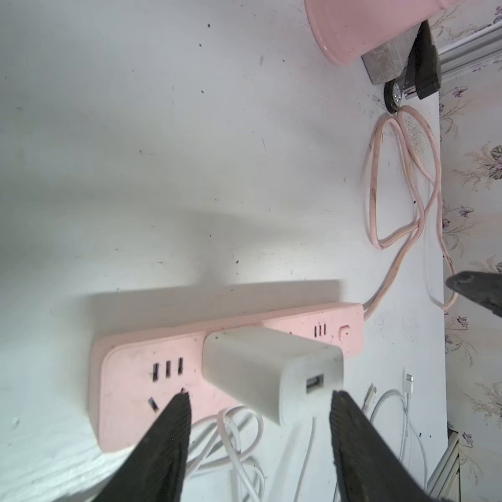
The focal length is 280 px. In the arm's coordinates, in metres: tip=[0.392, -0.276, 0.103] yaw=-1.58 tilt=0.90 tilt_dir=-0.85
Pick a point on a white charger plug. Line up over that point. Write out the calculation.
White charger plug: at (280, 372)
Where the gripper would land: (176, 362)
Error right in the image ~ 0.017 m
Error up in the image ~ 0.005 m (measured in the arm's xy plane; from this camera angle, the point appears below the landing spot)
Image right, in the arm's axes = (cos(yaw), sin(yaw)) = (cos(-1.58), sin(-1.58)) = (-0.009, -1.000)
Image up, in the arm's axes = (-sin(yaw), cos(yaw)) = (1.000, -0.009)
Move = error right * image right + error up * image up = 0.017 * (-0.009, -1.000) + 0.005 * (1.000, -0.009) = (0.005, -0.017) m
Goal = tip + move = (0.392, -0.276) + (0.005, -0.017) = (0.397, -0.293) m
Length of the move = sqrt(0.005**2 + (-0.017)**2) = 0.018 m
Already lined up (within 0.02 m)? 0.018 < 0.02, so yes
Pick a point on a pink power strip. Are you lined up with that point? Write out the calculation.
Pink power strip: at (144, 364)
Where the gripper would land: (176, 362)
Error right in the image ~ -0.016 m
Error up in the image ~ 0.002 m
Image right, in the arm's axes = (cos(yaw), sin(yaw)) = (cos(-1.58), sin(-1.58)) = (-0.009, -1.000)
Image up, in the arm's axes = (-sin(yaw), cos(yaw)) = (1.000, -0.009)
Move = error right * image right + error up * image up = -0.016 * (-0.009, -1.000) + 0.002 * (1.000, -0.009) = (0.002, 0.016) m
Goal = tip + move = (0.392, -0.276) + (0.002, 0.016) = (0.394, -0.260) m
Length of the move = sqrt(0.002**2 + 0.016**2) = 0.016 m
Lined up (within 0.02 m)? 0.016 < 0.02, so yes
